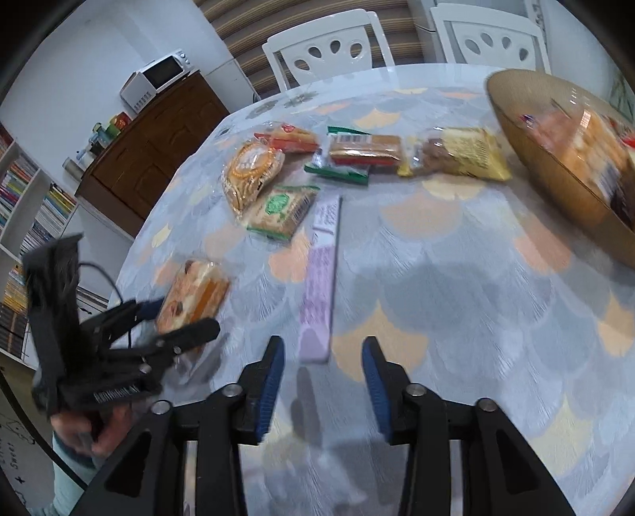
Along the optical axis, what's the offset from the spot at pixel (327, 355) to the long flat packet at (320, 286) (metres)? Just the number. 0.024
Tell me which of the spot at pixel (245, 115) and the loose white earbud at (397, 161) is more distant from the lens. not found
Where in the image do you see the tablecloth, and how far from the camera (in metres)? (457, 278), 0.138 metres
